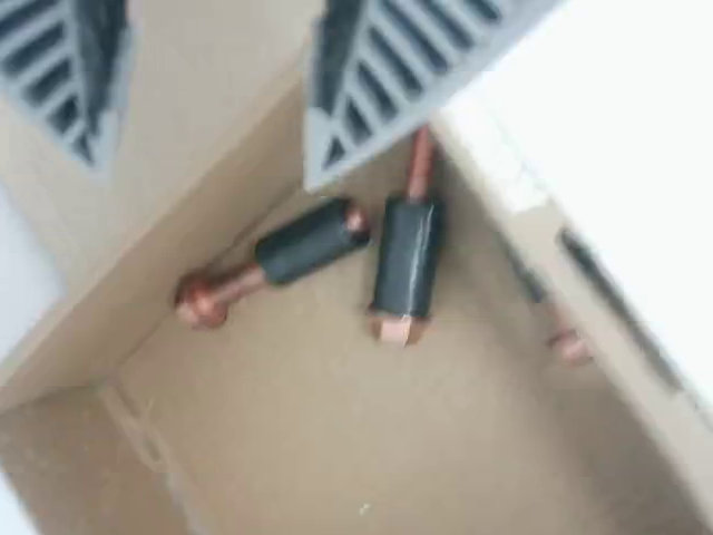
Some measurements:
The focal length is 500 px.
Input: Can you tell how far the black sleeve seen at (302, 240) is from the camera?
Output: 21.0 centimetres.
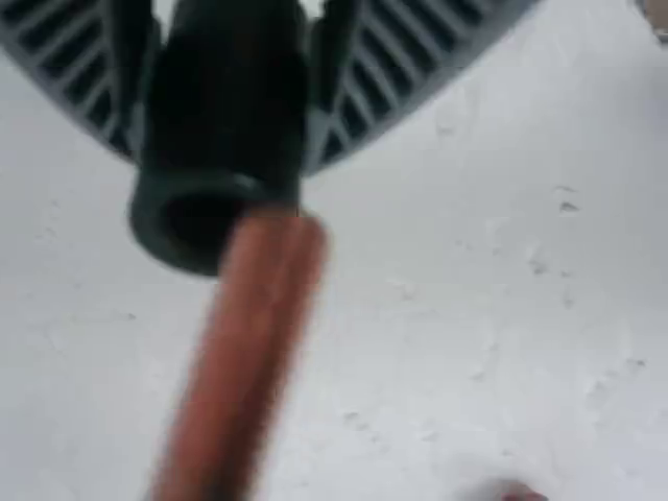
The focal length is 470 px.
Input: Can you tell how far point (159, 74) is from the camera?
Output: 6.5 centimetres.
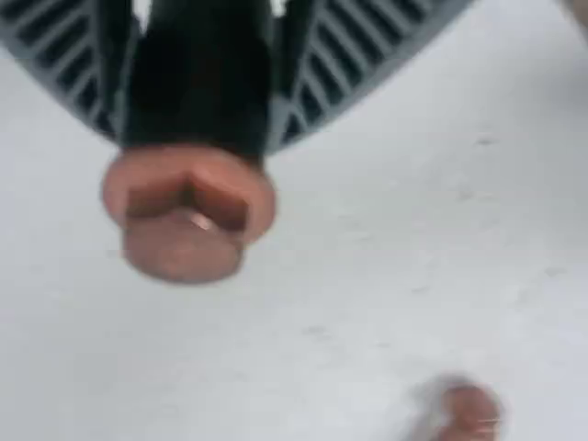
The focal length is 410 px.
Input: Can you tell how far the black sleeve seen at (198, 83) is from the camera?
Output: 5.6 centimetres.
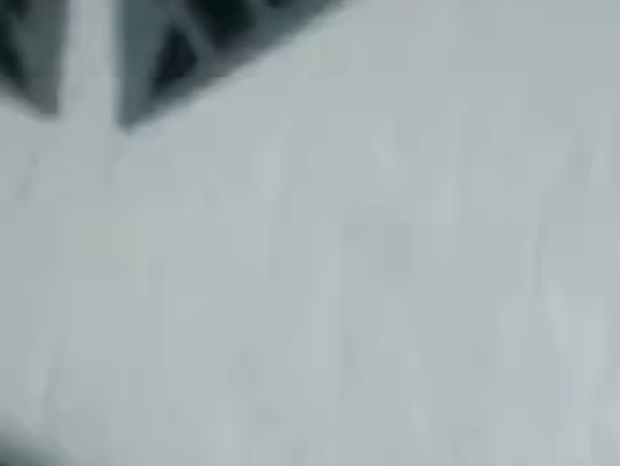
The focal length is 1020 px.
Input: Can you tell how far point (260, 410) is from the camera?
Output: 28.7 centimetres.
